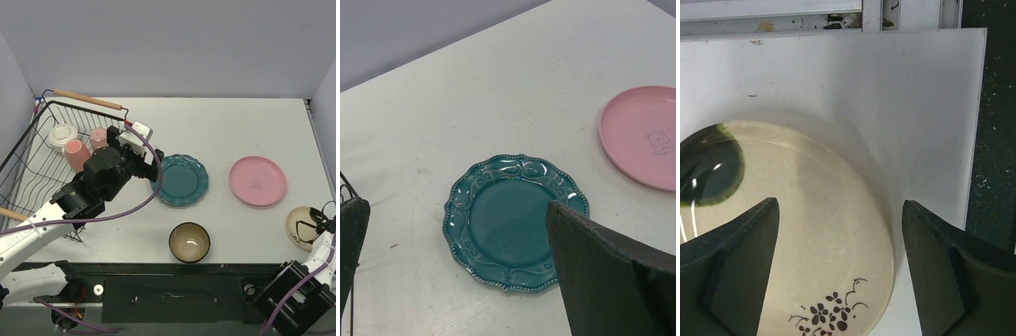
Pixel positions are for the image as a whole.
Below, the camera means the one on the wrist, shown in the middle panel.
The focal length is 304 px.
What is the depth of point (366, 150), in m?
0.537
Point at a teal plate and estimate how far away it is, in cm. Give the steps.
Location: (513, 220)
Edge pixels: (481, 282), (541, 158)
Apparent span = √((541 − 481)² + (282 − 158)²) = 138 px
Actual span ≈ 20.2 cm
Distance = focal length × actual span ÷ apparent span = 304 × 20.2 ÷ 138 = 44.5 cm
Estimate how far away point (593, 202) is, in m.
0.448
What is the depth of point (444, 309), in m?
0.397
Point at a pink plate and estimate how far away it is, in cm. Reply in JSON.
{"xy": [669, 137], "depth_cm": 48.3}
